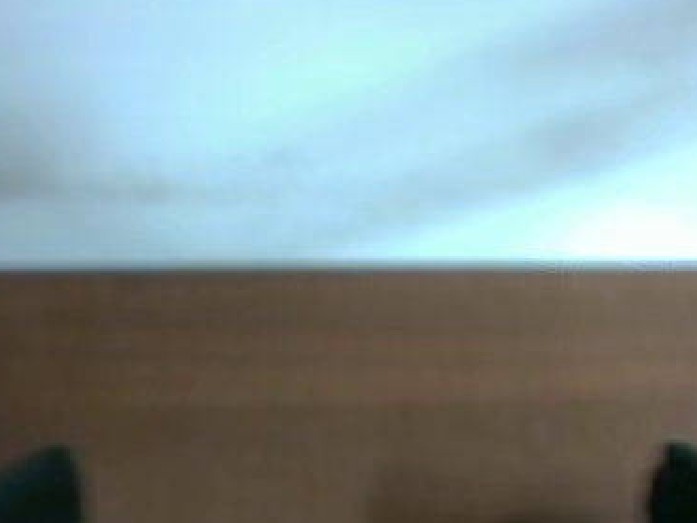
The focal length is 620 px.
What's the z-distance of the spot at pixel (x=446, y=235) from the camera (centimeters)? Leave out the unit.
62.8
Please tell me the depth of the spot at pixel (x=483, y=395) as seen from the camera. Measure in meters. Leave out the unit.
0.601
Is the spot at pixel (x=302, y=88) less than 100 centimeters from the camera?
yes
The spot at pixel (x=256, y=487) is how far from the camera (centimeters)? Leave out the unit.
54.9
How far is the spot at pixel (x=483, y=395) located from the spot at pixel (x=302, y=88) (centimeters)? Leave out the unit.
34.0
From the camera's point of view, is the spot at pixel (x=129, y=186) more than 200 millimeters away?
yes
